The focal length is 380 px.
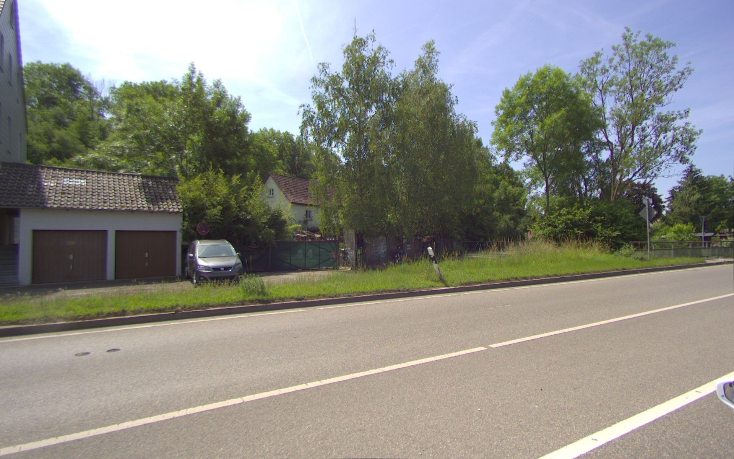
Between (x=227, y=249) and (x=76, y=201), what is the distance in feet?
20.7

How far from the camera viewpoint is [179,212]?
59.1 feet

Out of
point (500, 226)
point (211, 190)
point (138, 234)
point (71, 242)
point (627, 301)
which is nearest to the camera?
point (627, 301)

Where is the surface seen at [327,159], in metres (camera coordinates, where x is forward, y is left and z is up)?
(21.00, 2.39, 3.92)

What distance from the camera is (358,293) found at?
8643 millimetres

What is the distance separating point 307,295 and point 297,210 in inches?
1481

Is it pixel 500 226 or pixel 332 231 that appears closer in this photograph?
pixel 332 231

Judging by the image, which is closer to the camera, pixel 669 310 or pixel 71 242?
pixel 669 310

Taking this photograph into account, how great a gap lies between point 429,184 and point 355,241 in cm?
528

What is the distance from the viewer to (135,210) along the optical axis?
1700 centimetres

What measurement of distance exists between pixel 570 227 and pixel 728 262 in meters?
7.25

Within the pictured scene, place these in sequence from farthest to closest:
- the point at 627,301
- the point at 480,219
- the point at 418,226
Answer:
the point at 480,219, the point at 418,226, the point at 627,301

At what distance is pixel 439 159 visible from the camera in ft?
85.2

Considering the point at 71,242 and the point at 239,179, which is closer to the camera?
the point at 71,242

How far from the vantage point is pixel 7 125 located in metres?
18.6

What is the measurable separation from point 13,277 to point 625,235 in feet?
100

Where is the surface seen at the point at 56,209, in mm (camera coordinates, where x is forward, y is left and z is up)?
(15380, 12823, 891)

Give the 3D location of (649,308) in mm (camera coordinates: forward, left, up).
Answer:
(7586, -5637, -1473)

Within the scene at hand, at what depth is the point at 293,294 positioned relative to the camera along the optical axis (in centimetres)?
808

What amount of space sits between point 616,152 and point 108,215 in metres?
36.0

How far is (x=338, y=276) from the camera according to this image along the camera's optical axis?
10380 millimetres

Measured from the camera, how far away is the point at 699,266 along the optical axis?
1731 cm

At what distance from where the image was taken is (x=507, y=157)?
29.4 meters
